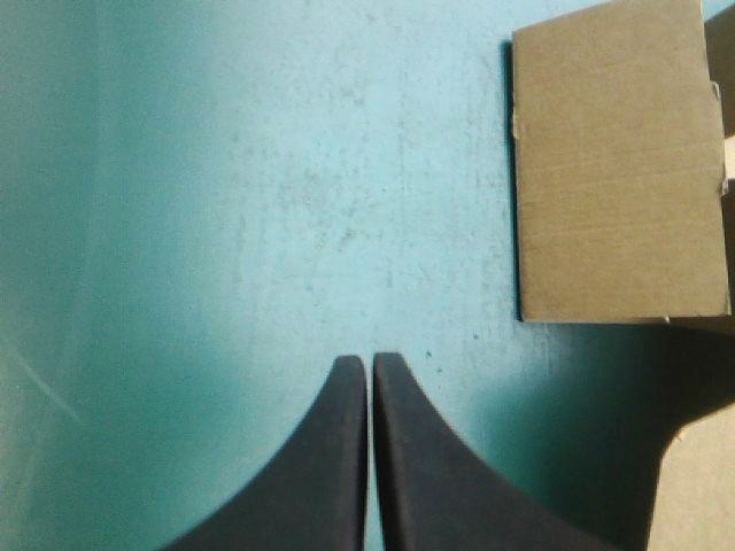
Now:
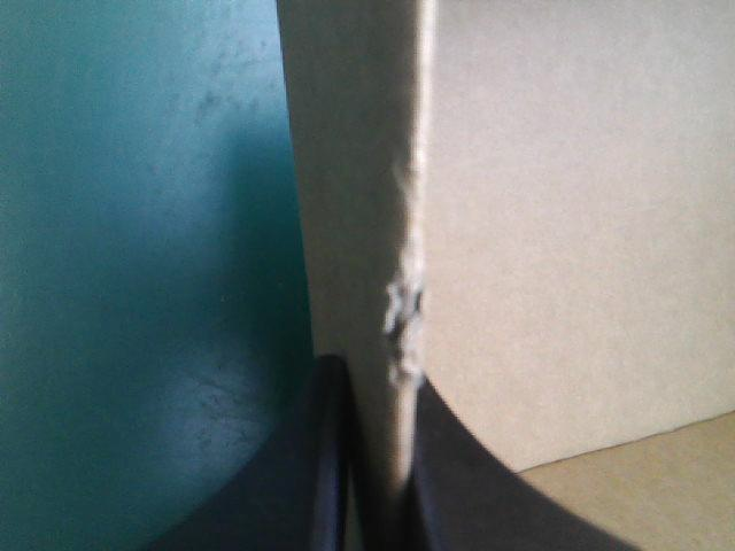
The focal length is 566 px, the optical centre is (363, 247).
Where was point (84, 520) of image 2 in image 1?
out of view
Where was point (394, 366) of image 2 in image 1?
moved
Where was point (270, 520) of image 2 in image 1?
on the gripper
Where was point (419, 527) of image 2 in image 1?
on the gripper
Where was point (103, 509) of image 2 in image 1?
out of view
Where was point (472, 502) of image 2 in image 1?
on the gripper
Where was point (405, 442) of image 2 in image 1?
moved
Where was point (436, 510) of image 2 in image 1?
on the gripper
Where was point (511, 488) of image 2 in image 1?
on the gripper
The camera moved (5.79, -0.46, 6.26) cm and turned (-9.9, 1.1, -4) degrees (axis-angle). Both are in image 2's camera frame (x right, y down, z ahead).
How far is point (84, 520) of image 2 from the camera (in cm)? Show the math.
Same point in image 1: out of view, so can't triangulate
Depth by eye ≈ 22.7 cm
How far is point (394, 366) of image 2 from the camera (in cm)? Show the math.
Same point in image 1: it moved, so can't triangulate
Depth by eye ≈ 8.5 cm
